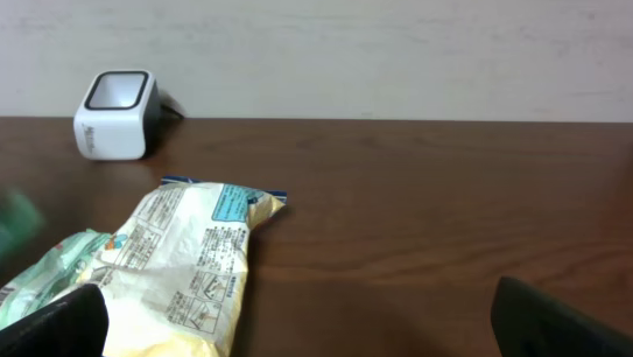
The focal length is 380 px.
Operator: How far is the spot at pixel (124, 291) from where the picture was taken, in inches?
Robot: About 9 in.
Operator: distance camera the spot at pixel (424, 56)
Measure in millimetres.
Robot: About 551 mm.
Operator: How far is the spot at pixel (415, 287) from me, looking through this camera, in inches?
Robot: About 12 in.
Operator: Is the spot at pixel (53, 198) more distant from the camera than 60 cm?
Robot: No.
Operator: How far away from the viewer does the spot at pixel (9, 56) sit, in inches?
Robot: About 21 in.
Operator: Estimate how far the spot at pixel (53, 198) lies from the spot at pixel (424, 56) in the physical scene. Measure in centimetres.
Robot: About 51 cm.
